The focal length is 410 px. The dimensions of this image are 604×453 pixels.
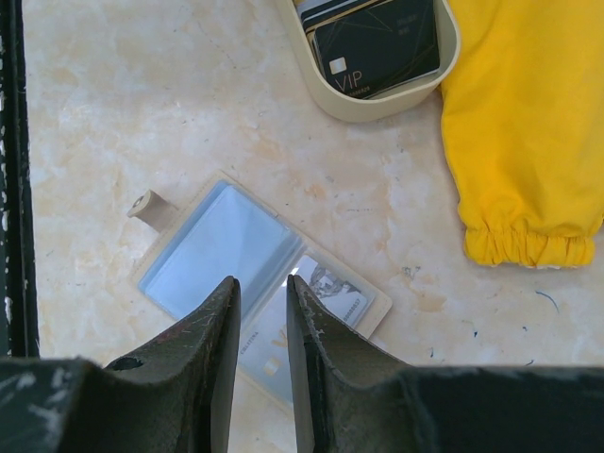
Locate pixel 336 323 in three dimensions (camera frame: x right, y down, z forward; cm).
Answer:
(0.8, 2.4, 10.1)

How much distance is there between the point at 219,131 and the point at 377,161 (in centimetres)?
12.0

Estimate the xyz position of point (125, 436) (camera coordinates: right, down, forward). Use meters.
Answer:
(-0.020, 0.024, 0.044)

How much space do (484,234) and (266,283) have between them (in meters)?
0.15

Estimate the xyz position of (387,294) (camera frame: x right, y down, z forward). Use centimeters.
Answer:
(6.0, 4.9, 29.4)

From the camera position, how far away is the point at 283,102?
30.9cm

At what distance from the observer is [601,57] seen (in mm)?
259

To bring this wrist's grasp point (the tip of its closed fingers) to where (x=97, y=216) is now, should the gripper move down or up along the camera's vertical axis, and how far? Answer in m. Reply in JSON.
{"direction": "up", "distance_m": 0.029}

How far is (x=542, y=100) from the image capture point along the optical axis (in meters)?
0.27

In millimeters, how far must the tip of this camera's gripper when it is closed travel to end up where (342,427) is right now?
97

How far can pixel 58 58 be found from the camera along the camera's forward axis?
0.995ft

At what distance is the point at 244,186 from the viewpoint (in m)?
0.30

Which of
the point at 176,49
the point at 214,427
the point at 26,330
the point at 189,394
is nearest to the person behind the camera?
the point at 189,394

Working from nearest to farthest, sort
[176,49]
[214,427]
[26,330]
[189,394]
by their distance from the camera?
[189,394]
[214,427]
[26,330]
[176,49]

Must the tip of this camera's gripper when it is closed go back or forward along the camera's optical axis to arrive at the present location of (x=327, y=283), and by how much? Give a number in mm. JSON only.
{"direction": "forward", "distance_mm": 134}

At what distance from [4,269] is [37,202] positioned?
5.3 cm

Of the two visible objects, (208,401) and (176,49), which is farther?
(176,49)

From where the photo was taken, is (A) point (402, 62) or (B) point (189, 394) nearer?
(B) point (189, 394)

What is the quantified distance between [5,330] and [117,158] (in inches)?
5.71

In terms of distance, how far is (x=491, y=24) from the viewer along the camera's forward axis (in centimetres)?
28.2

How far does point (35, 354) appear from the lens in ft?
0.89

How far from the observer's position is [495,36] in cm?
28.4

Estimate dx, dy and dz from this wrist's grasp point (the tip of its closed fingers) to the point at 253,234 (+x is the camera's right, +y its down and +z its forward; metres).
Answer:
(-0.020, -0.016, 0.134)

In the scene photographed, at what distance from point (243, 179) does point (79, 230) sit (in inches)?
4.90

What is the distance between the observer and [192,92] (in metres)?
0.31

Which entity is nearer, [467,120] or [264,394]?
[264,394]

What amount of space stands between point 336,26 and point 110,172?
0.621 feet
